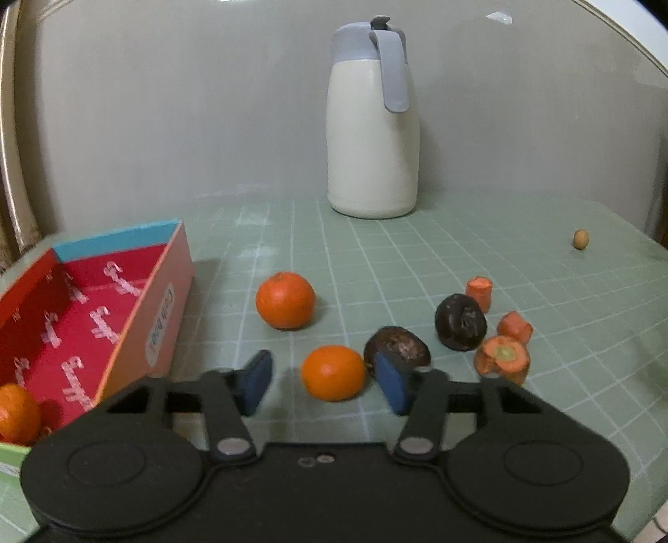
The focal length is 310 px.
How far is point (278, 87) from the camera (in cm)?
43.4
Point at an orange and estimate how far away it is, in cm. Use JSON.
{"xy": [332, 372], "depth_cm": 15.1}
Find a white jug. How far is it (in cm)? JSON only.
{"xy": [372, 110], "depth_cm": 32.5}
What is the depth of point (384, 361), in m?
0.119
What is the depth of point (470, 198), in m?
0.495
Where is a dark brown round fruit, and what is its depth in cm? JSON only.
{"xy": [460, 319], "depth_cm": 18.3}
